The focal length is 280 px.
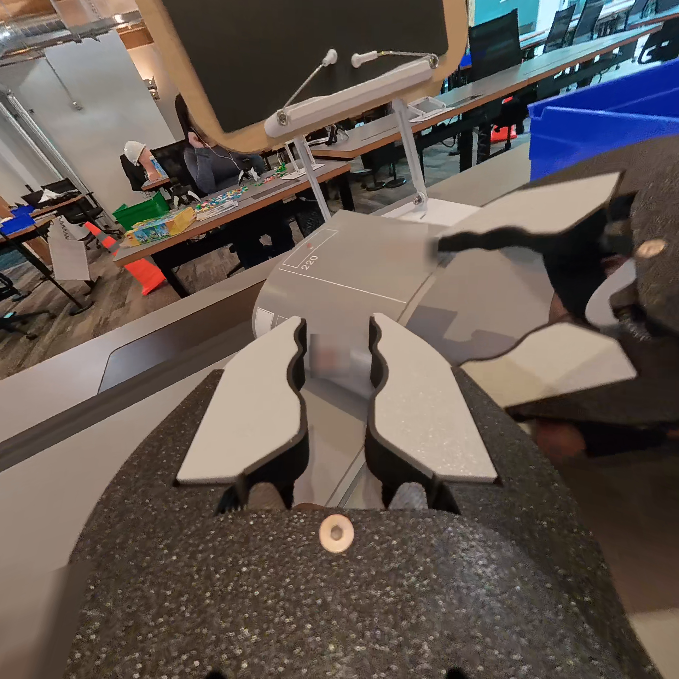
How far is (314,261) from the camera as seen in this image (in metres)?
0.220

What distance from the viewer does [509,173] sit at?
456 millimetres

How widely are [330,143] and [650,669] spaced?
6.952 feet

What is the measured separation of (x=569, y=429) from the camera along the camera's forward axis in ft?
0.343

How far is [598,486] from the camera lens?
0.135 m

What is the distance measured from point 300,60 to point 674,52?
15.266 feet

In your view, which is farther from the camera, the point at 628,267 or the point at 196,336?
the point at 196,336

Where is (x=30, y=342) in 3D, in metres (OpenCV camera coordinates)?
(-2.923, 0.028, 2.695)

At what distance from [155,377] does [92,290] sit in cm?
419.9

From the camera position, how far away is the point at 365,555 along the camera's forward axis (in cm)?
4.7

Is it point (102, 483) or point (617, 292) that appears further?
point (102, 483)

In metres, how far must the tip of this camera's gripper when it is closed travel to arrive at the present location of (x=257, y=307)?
0.106

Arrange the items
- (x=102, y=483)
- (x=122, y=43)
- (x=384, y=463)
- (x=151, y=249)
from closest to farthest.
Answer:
(x=384, y=463) < (x=102, y=483) < (x=151, y=249) < (x=122, y=43)

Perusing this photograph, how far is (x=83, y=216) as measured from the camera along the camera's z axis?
4.675 m

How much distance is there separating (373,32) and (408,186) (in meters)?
3.247

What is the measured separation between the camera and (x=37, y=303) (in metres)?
3.606

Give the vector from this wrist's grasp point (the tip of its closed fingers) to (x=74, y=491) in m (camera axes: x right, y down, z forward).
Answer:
(-0.197, 0.123, 0.069)

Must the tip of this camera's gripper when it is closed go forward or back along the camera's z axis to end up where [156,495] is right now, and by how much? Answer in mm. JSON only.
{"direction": "back", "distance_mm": 85}

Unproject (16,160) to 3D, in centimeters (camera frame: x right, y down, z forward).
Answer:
(-561.9, -311.3, 496.1)

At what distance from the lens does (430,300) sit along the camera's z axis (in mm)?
270

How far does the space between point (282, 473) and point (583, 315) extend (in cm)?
15.9

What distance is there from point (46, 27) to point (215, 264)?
14.746ft

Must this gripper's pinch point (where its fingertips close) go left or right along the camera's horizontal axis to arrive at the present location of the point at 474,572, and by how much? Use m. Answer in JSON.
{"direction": "right", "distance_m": 0.022}

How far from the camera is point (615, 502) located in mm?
130

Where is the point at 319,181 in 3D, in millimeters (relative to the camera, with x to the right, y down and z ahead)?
(-99, -795, 1431)

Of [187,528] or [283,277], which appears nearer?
[187,528]

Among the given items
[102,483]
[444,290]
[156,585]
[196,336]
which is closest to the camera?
[156,585]
